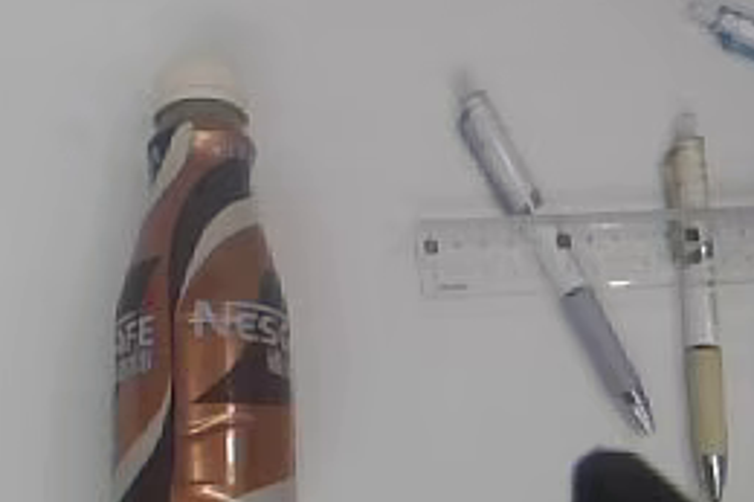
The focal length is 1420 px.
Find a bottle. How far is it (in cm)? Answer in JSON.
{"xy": [207, 343], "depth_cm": 43.5}
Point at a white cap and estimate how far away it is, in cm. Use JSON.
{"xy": [198, 76], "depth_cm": 48.8}
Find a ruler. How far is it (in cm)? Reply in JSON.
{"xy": [482, 256], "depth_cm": 51.7}
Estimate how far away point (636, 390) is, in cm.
50.2
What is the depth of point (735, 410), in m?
0.51
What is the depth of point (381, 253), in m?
0.52
